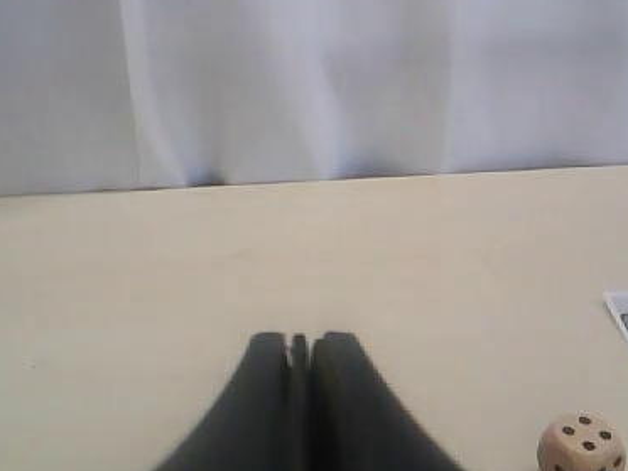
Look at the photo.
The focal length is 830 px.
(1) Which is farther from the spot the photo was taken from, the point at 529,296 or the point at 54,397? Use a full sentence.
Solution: Comparing the point at 529,296 with the point at 54,397, the object at greater depth is the point at 529,296.
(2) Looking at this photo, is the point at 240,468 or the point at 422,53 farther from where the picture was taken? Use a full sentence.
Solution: Between the point at 240,468 and the point at 422,53, the one lying at greater depth is the point at 422,53.
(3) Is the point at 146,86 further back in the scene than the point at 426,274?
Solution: yes
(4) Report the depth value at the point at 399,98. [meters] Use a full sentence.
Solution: The point at 399,98 has a depth from the camera of 0.676m.
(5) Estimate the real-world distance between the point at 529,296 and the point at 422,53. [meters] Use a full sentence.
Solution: The actual distance between the point at 529,296 and the point at 422,53 is close to 0.227m.
